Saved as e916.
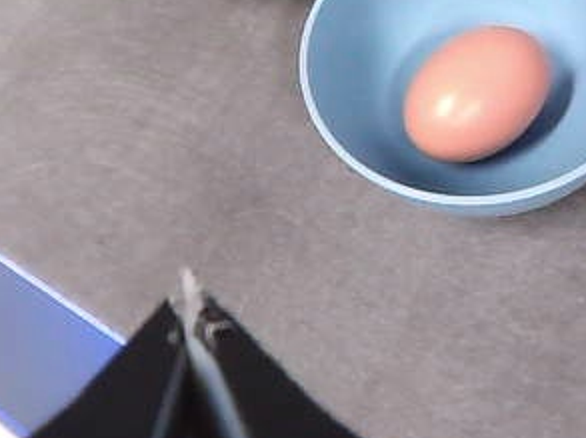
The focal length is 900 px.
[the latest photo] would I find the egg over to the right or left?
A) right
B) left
A) right
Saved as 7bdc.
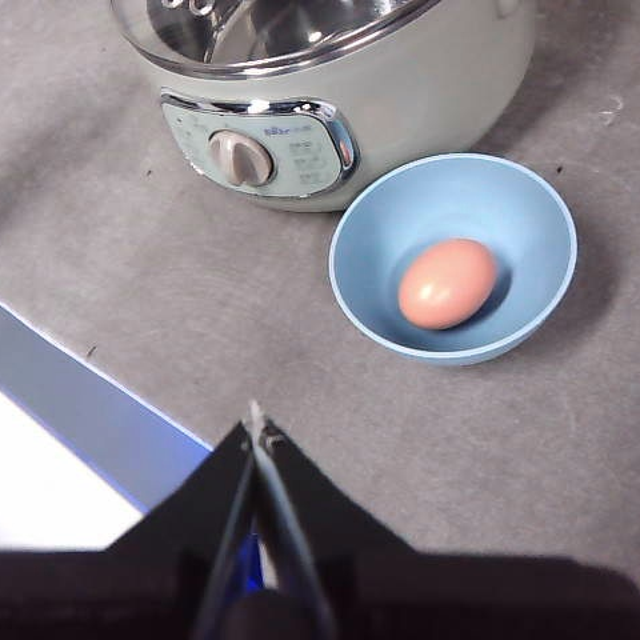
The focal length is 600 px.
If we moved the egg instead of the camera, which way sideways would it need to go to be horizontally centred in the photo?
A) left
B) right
A) left
